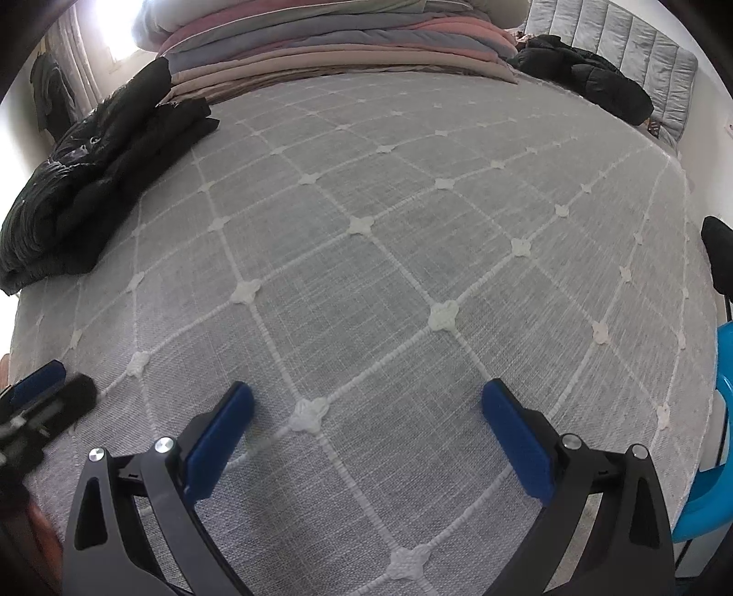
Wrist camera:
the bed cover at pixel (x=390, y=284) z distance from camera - 135 mm.
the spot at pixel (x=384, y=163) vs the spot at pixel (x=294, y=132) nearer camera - The spot at pixel (x=384, y=163).
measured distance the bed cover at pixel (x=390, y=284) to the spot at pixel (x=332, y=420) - 68 mm.
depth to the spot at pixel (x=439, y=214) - 161 mm.
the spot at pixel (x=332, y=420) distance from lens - 102 mm.
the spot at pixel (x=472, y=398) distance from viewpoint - 105 mm.
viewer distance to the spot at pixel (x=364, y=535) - 77 mm.
